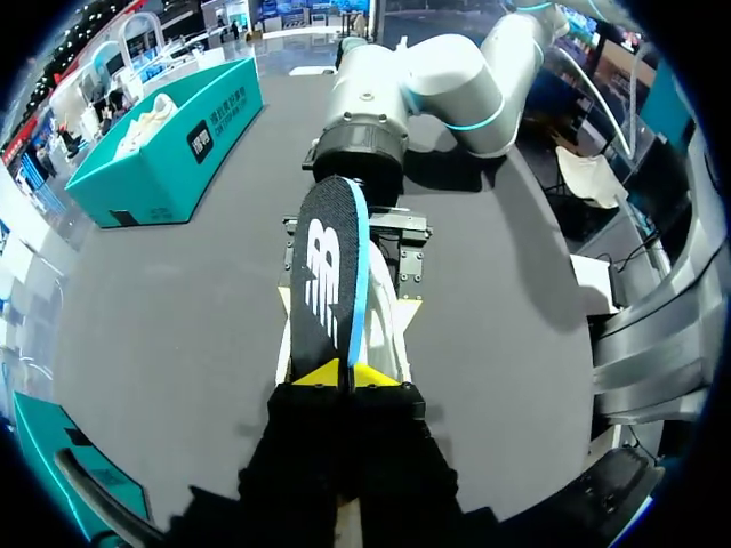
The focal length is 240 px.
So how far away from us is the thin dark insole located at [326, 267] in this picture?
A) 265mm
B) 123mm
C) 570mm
B
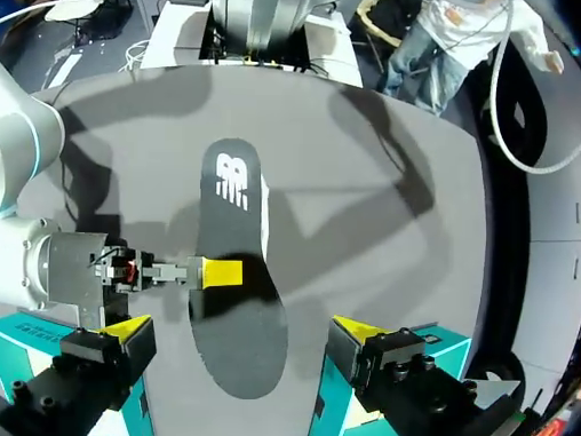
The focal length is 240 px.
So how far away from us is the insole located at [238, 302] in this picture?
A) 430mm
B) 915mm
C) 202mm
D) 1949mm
C
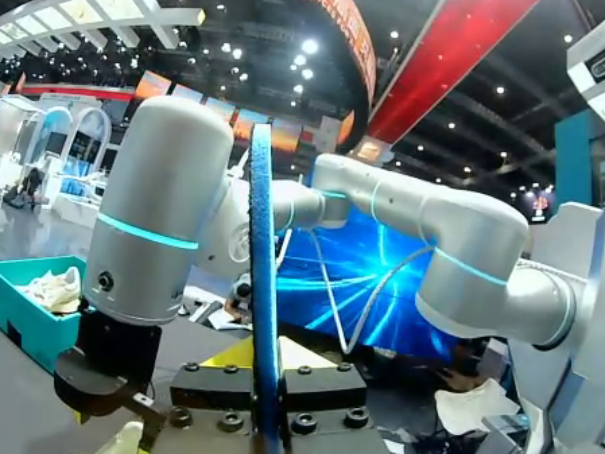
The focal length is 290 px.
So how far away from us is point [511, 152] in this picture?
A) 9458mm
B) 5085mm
B
